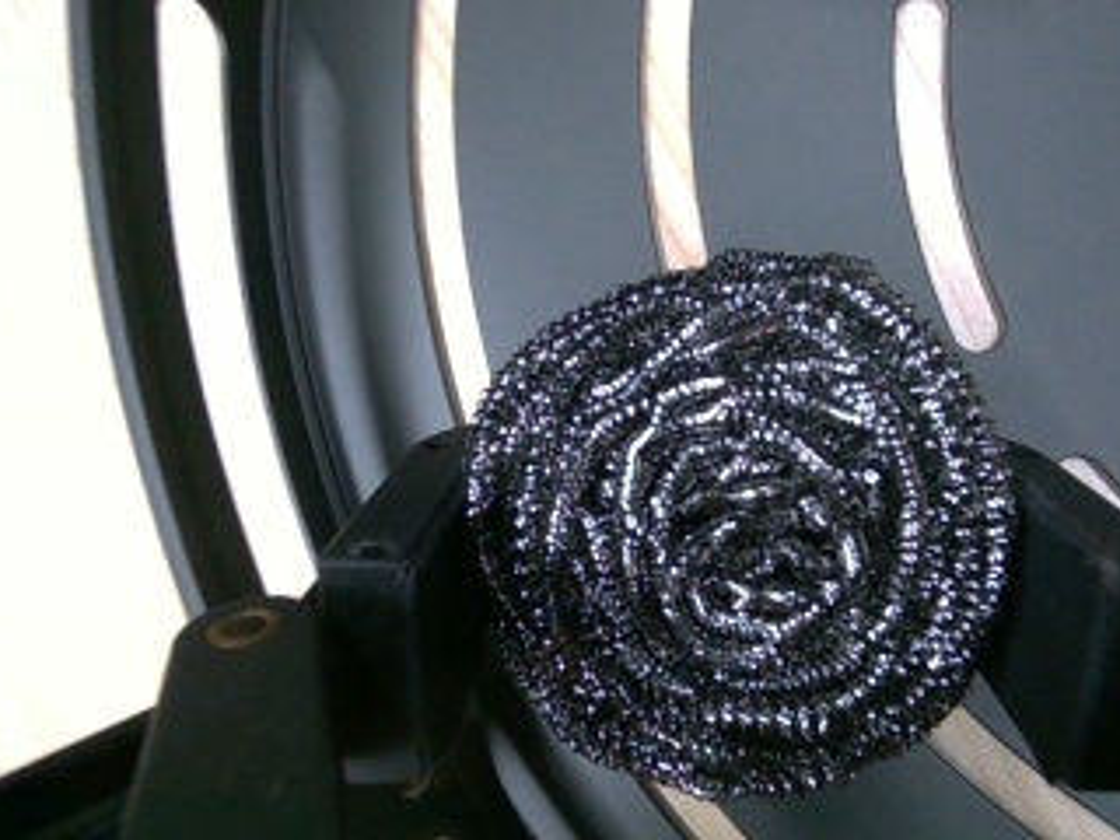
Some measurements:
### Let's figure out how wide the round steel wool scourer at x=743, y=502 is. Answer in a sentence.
I'd put it at 4.7 centimetres.

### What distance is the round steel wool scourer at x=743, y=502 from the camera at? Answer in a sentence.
It's about 6.1 centimetres away.

